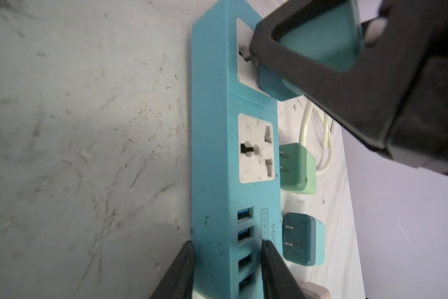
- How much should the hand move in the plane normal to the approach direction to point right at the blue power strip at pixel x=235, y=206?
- Right by 0.004 metres and up by 0.027 metres.
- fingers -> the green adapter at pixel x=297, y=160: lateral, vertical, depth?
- Right by 0.066 metres, up by 0.008 metres and forward by 0.080 metres.
